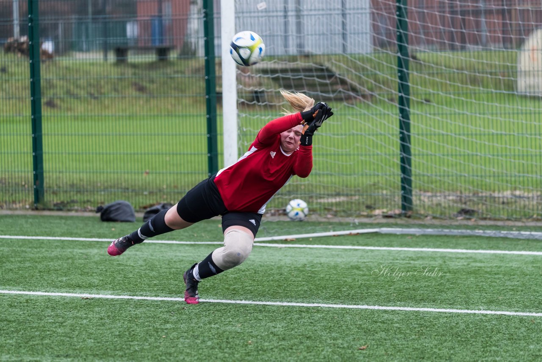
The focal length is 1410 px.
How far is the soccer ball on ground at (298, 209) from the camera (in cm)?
1750.0
